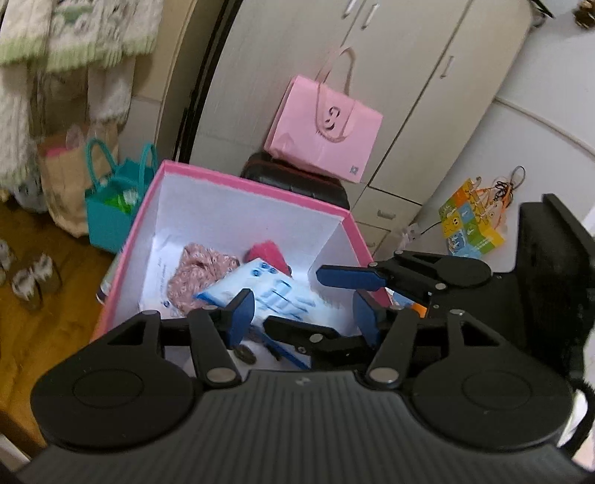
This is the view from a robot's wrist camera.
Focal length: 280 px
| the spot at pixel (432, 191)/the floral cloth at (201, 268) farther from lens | the spot at pixel (432, 191) |
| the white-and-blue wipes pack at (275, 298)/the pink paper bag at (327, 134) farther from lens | the pink paper bag |
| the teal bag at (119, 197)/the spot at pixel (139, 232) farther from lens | the teal bag at (119, 197) |
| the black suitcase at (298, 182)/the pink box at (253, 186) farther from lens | the black suitcase |
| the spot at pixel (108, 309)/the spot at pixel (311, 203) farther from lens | the spot at pixel (311, 203) |
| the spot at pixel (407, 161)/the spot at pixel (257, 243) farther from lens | the spot at pixel (407, 161) |
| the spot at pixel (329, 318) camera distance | 22.9 cm |
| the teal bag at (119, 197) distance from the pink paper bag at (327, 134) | 70.0 cm |
